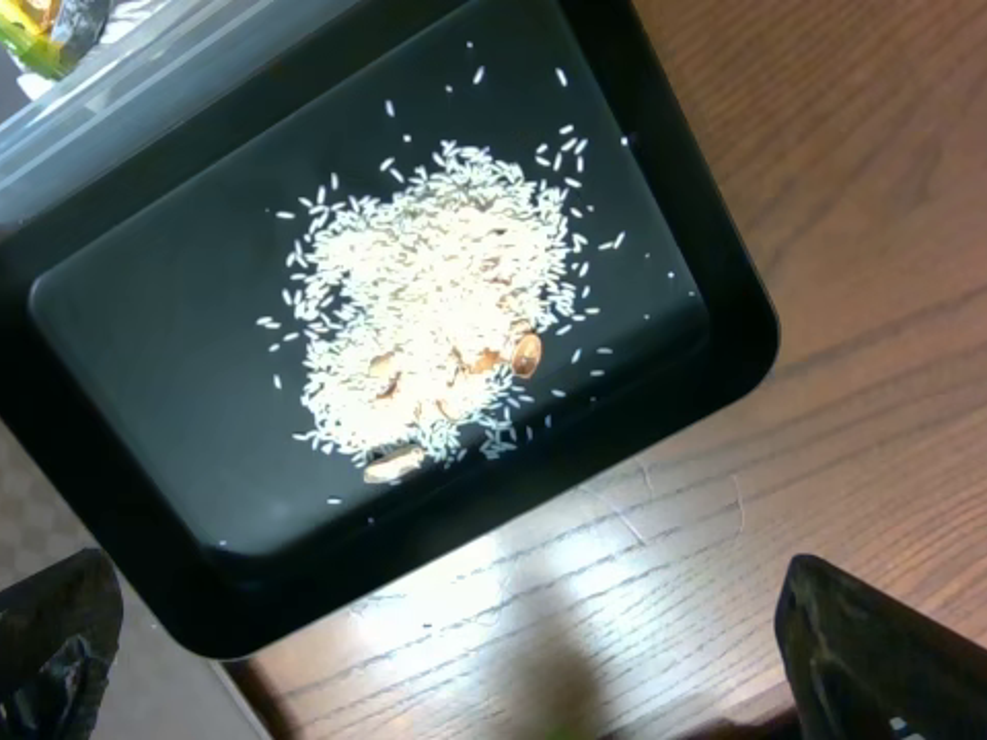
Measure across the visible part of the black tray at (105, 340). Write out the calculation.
Real size ≈ 27.1 cm
Edges: (43, 469), (686, 128)
Size in pixels = sqrt((686 - 43)^2 + (469 - 128)^2) = 728 px
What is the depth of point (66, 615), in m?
0.082
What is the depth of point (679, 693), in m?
0.330
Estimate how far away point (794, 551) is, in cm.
31.1
